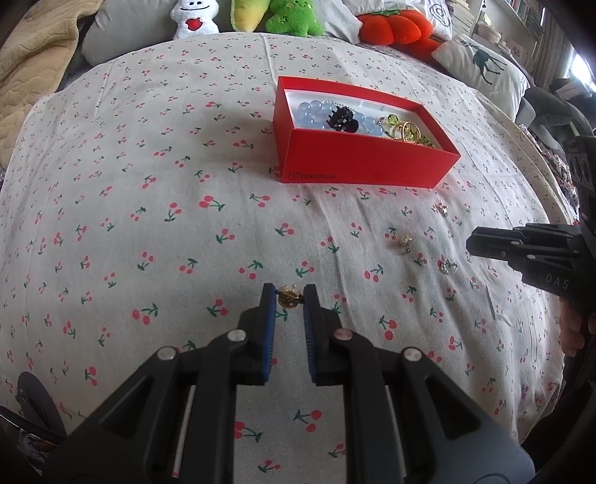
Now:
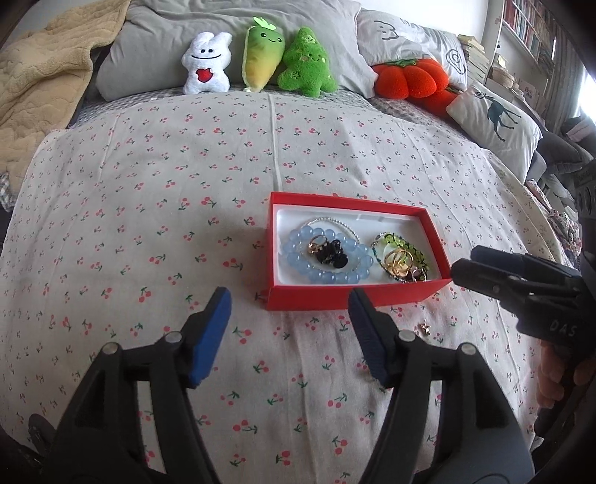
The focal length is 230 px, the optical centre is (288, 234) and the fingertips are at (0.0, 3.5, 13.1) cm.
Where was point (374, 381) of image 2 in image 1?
[407, 253]
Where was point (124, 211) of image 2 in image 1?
[126, 126]
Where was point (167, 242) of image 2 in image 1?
[172, 138]
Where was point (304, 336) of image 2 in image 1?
[326, 202]
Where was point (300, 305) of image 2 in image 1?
[319, 163]
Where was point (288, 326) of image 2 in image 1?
[308, 193]
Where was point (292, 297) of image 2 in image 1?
[313, 146]
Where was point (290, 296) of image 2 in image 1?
[311, 145]
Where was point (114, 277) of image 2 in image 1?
[115, 176]
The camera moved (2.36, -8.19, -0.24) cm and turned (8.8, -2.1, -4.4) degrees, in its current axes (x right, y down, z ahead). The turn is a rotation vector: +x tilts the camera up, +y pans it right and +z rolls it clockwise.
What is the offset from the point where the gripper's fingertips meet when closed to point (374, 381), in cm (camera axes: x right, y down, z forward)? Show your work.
In image 1: (407, 253)
Lens distortion: too large to triangulate
Depth by eye ≈ 16.1 cm
Right of the camera ≈ 7.6 cm
Down from the camera ≈ 12.8 cm
From the fingertips = (right, down, depth) - fingertips = (7.6, 12.8, 16.1) - (0.0, 3.5, 13.1) = (7.6, 9.3, 3.0) cm
Between the fingers? no
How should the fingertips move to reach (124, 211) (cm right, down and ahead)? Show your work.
In image 1: (126, 126)
Lens distortion: too large to triangulate
Depth by eye ≈ 22.9 cm
Right of the camera ≈ -20.0 cm
Down from the camera ≈ -2.9 cm
From the fingertips = (right, down, depth) - fingertips = (-20.0, -2.9, 22.9) - (0.0, 3.5, 13.1) = (-20.0, -6.4, 9.8) cm
Between the fingers? no
